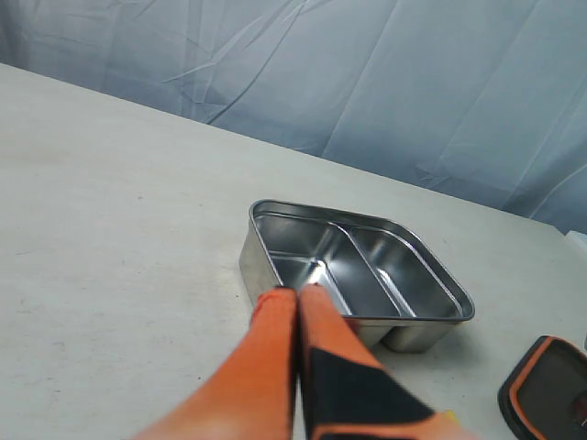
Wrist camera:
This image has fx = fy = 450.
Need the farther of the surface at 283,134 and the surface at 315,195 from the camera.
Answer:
surface at 283,134
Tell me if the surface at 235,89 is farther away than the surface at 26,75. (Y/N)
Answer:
Y
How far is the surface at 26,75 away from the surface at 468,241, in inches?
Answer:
27.6
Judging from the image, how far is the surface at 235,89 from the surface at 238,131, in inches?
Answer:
3.0
